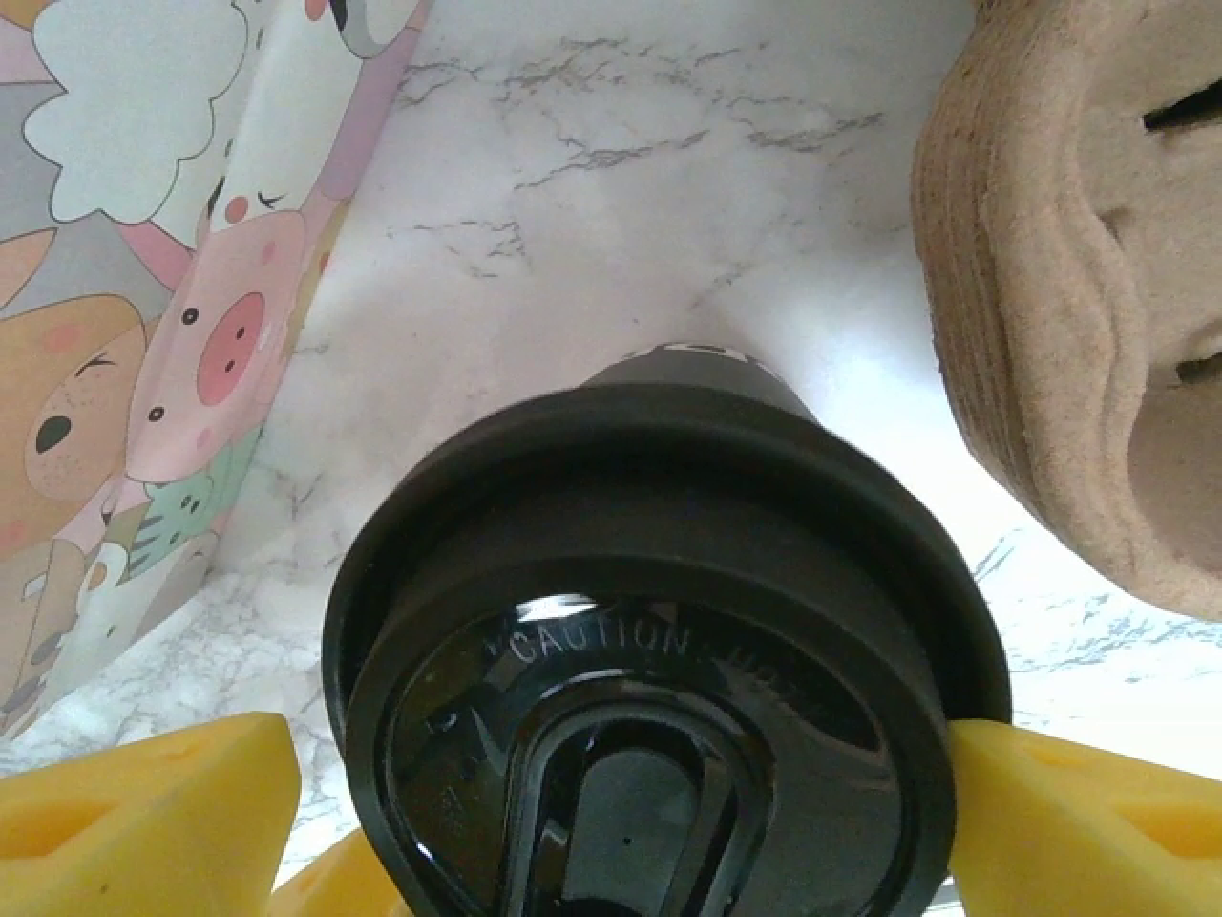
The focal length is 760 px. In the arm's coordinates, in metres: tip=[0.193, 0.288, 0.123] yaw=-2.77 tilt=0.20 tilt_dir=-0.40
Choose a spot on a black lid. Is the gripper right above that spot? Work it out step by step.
Black lid: at (659, 707)
Spot straight below the gripper: (614, 750)
Error right in the picture ≈ 0.006 m
Error up in the picture ≈ 0.015 m
Picture right, in the arm's axes = (cos(yaw), sin(yaw)) = (cos(-2.77), sin(-2.77)) = (-0.932, -0.363)
Picture up, in the arm's axes = (-sin(yaw), cos(yaw)) = (0.363, -0.932)
Move = error right × picture right + error up × picture up = 0.006 × (-0.932, -0.363) + 0.015 × (0.363, -0.932) = (0.000, -0.016) m
Target = tip + move = (0.193, 0.288) + (0.000, -0.016) = (0.193, 0.272) m
Distance to move = √(0.000² + (-0.016)²) = 0.016 m
Lined up (within 0.02 m)? 0.016 < 0.02, so yes
